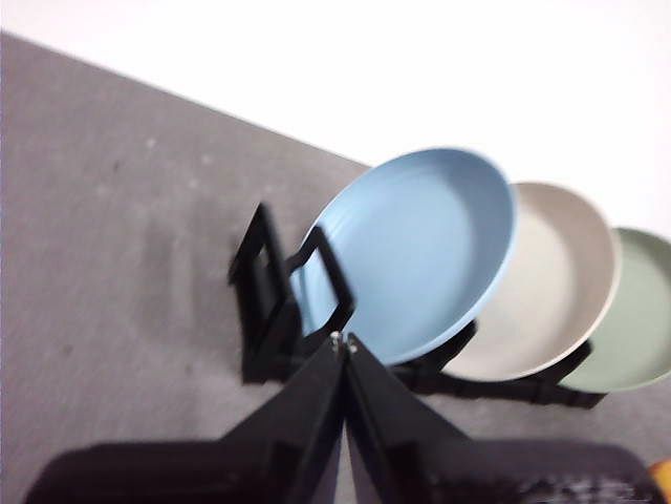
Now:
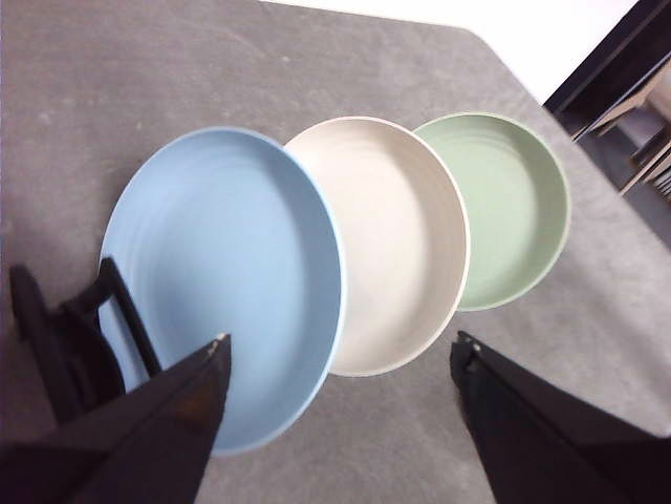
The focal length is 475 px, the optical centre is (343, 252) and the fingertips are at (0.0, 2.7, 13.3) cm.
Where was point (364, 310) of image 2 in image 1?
[505, 334]
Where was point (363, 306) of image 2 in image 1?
[505, 330]
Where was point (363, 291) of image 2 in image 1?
[507, 316]
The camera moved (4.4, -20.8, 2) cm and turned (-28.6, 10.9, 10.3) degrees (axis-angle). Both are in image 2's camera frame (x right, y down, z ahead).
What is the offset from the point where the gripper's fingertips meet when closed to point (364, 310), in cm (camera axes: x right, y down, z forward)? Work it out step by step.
In image 1: (505, 334)
Lens distortion: small
With the camera's turn undone = (505, 334) rotated by (28.6, -10.9, -10.3) degrees = (404, 69)
Shift in y = 69 - 310 = -241 px
Pixels from centre = 69 - 252 = -183 px
Depth = (focal length · move down - pixels from centre · move ahead) / shift = (475 · (-20.8) - (-183) · 2) / (-241) = (-9880 - (-366)) / (-241) = -9514 / (-241) = 39.5 cm
Right of the camera = (x - centre x) · depth / focal length = (364 - 343) · 39.5 / 475 = 1.7 cm
Down from the camera = (y - centre y) · depth / focal length = (310 - 252) · 39.5 / 475 = 4.8 cm
Offset = (right, down, depth) - fingertips = (1.7, 4.8, 39.5) - (0.0, 2.7, 13.3) = (1.7, 2.1, 26.2) cm
Between the fingers? no
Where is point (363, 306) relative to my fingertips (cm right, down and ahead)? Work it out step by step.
In image 1: (505, 330)
Lens distortion: small
With the camera's turn undone = (505, 330) rotated by (28.6, -10.9, -10.3) degrees = (404, 65)
Shift in y = 65 - 306 = -241 px
Pixels from centre = 65 - 252 = -187 px
Depth = (focal length · move down - pixels from centre · move ahead) / shift = (475 · (-20.8) - (-187) · 2) / (-241) = (-9880 - (-374)) / (-241) = -9506 / (-241) = 39.4 cm
Right of the camera = (x - centre x) · depth / focal length = (363 - 343) · 39.4 / 475 = 1.7 cm
Down from the camera = (y - centre y) · depth / focal length = (306 - 252) · 39.4 / 475 = 4.5 cm
Offset = (right, down, depth) - fingertips = (1.7, 4.5, 39.4) - (0.0, 2.7, 13.3) = (1.7, 1.8, 26.1) cm
Between the fingers? no
